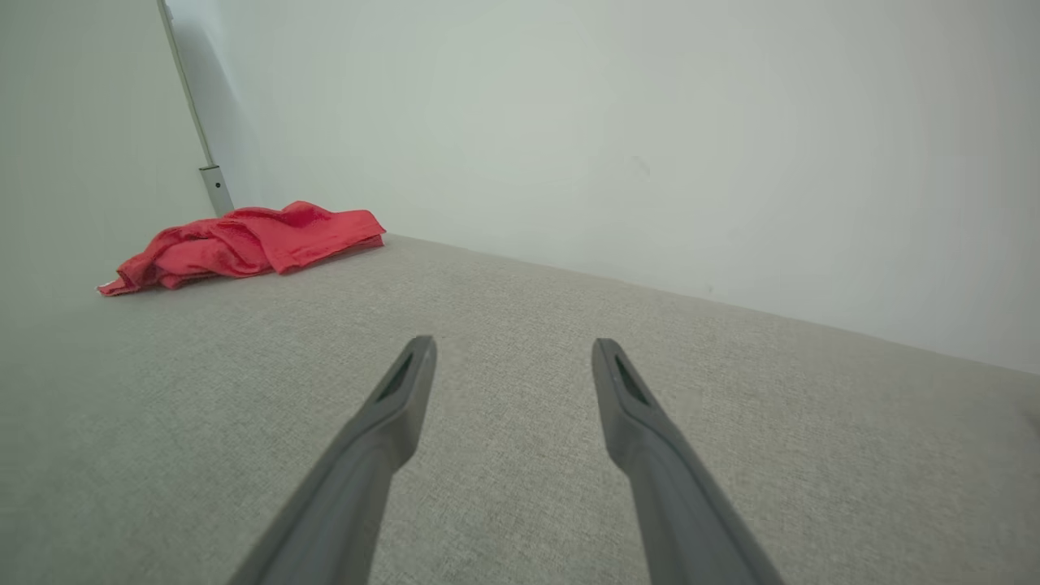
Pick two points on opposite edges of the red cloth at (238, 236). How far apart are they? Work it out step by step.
Physical span ≈ 6.8 cm
Edges: (235, 211), (243, 276)
Span in the image = √((243 − 235)² + (276 − 211)²) = 65 px
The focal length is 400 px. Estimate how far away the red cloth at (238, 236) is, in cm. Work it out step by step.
Distance = focal length × physical span ÷ span in the image = 400 × 6.8 ÷ 65 = 41.8 cm
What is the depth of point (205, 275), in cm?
40.3
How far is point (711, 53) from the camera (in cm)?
47.8
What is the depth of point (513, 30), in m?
0.581
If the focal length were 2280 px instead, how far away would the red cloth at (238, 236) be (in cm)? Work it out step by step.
Distance = focal length × physical span ÷ span in the image = 2280 × 6.8 ÷ 65 = 238.5 cm
